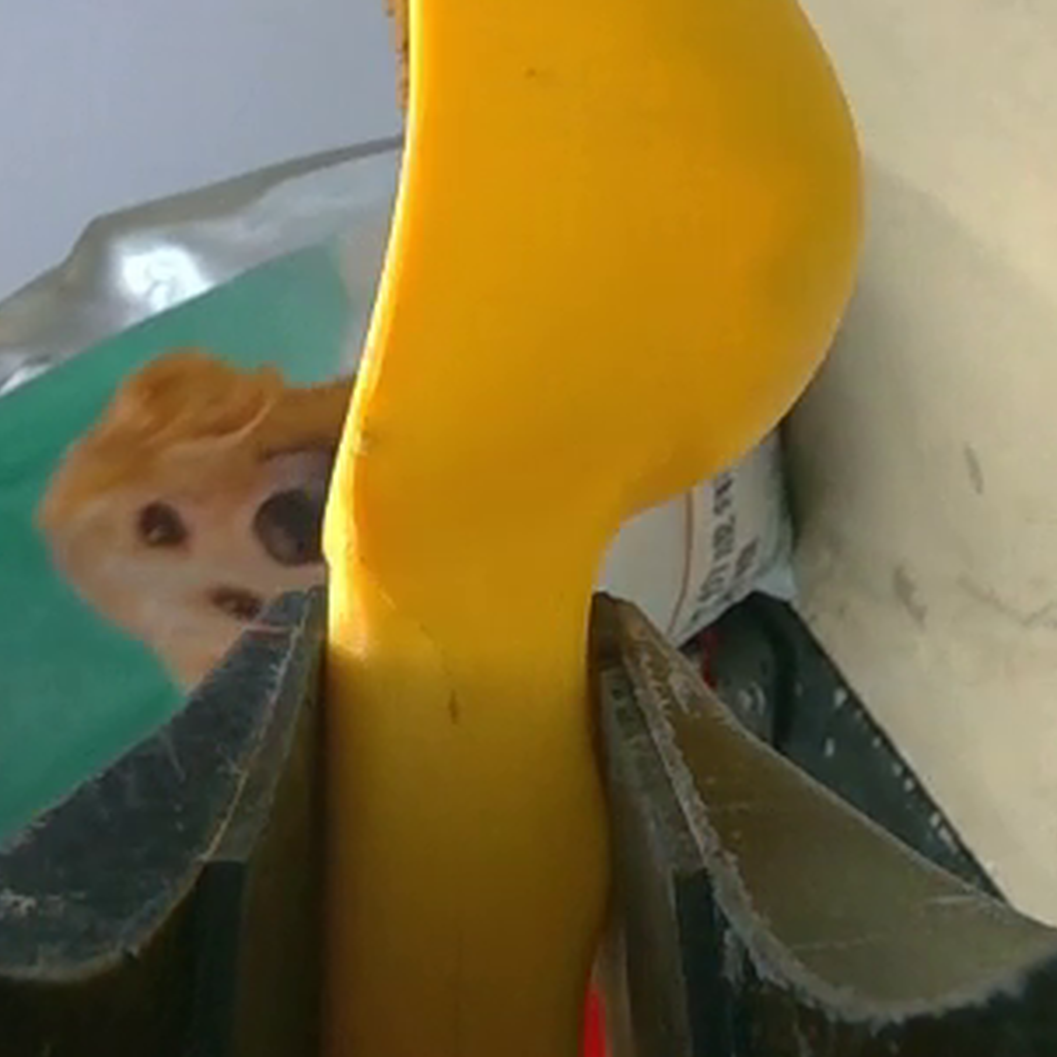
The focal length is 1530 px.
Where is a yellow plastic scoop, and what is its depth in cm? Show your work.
Location: (631, 190)
Edges: (350, 410), (762, 433)
Size in pixels = sqrt((762 - 350)**2 + (433 - 410)**2) = 413 px
Real size ~ 3.4 cm
Distance = focal length * real size / size in pixels = 1530 * 3.4 / 413 = 12.6 cm
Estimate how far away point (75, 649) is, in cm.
39.2
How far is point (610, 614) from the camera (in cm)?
13.1
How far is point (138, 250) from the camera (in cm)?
44.9
